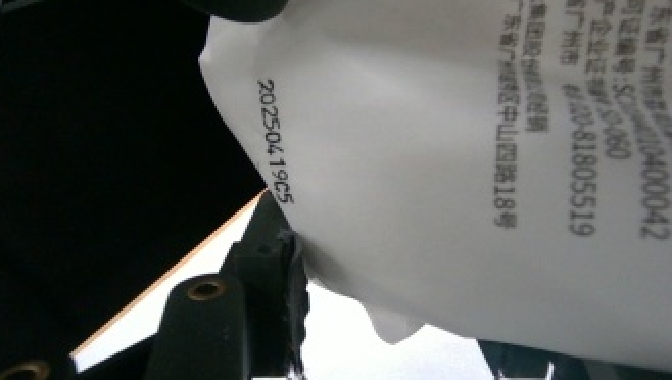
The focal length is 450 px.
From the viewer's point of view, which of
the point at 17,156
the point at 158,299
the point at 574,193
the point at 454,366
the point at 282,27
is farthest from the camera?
the point at 17,156

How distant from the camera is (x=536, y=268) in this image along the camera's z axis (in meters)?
0.063

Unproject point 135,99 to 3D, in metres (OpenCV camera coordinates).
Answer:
(-0.494, -0.225, 1.100)

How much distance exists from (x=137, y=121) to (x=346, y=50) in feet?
3.761

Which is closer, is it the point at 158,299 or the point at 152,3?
the point at 158,299

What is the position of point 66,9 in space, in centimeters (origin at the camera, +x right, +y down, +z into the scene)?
(-61.9, -41.6, 102.0)

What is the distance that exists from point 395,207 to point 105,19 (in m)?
1.219

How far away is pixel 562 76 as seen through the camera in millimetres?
61

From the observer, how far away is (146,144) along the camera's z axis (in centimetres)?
110.5

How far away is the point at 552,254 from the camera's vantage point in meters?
0.061

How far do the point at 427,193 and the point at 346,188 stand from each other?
1.5 centimetres

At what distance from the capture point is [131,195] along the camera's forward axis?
3.503 ft

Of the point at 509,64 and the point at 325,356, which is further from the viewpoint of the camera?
the point at 325,356

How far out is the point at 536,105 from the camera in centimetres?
6.0

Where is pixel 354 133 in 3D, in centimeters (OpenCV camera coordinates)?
(0.3, -0.9, 7.4)

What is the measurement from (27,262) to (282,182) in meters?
1.055

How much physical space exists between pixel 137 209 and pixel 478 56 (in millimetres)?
1126

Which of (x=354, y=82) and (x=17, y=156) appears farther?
(x=17, y=156)

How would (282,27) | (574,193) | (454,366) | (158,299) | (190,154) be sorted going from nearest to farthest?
(574,193) → (282,27) → (454,366) → (158,299) → (190,154)

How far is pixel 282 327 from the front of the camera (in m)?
0.082

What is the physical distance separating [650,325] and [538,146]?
2.7cm

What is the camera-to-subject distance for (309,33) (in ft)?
0.250

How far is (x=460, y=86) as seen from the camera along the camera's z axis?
0.065m
